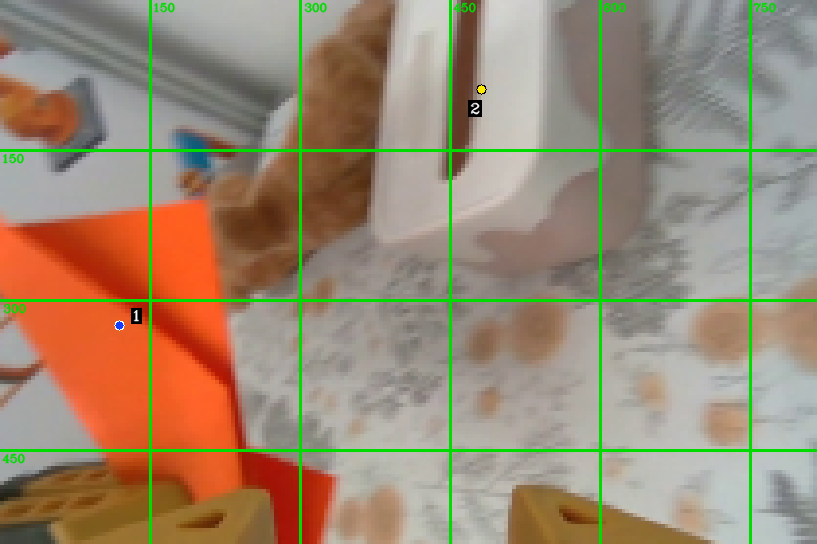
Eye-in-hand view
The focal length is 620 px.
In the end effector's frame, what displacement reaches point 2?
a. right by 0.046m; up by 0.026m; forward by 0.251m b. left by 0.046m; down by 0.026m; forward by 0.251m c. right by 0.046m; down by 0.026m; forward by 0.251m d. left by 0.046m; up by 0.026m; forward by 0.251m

a. right by 0.046m; up by 0.026m; forward by 0.251m

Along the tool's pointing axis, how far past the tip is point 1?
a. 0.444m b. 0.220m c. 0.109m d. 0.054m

c. 0.109m

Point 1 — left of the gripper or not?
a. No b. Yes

b. Yes

